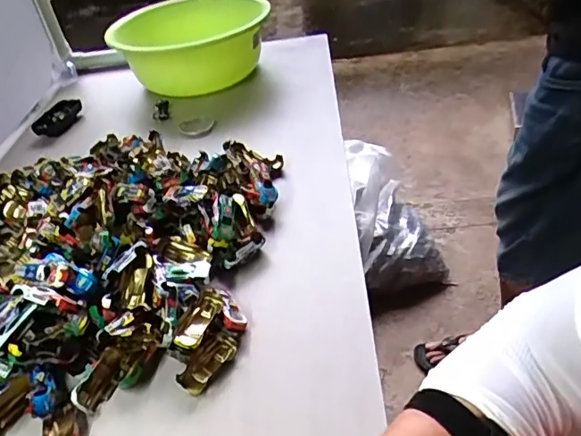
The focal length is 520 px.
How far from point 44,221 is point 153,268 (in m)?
0.182

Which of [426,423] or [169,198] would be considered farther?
[169,198]

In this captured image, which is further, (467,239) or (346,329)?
(467,239)

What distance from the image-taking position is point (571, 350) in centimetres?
31.3

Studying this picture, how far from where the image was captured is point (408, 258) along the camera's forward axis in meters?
1.470

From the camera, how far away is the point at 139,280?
1.749 ft

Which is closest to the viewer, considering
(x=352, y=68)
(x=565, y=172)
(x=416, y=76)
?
(x=565, y=172)

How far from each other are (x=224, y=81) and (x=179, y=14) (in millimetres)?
165

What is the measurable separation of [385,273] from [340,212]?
2.741 feet

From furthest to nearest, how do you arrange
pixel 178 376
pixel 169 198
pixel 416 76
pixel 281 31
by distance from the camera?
pixel 281 31 → pixel 416 76 → pixel 169 198 → pixel 178 376

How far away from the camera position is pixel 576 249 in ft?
3.283

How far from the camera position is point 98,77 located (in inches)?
40.92

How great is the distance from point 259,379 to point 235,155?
0.306 meters

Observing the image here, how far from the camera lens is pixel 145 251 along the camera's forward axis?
1.774 feet

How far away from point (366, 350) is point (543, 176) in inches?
25.38

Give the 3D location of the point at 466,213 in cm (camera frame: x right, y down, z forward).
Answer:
(60.3, -1.4, 179.2)

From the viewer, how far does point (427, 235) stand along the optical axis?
1542mm

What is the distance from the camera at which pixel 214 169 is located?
0.681 metres

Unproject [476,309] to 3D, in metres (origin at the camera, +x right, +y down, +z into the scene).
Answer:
(0.506, 0.250, 1.425)

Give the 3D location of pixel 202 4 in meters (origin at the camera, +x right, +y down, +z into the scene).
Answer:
(-0.154, -0.372, 0.903)

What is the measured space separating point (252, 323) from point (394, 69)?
2.182m

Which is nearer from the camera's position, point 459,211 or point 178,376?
point 178,376

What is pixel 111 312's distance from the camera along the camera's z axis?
1.668ft
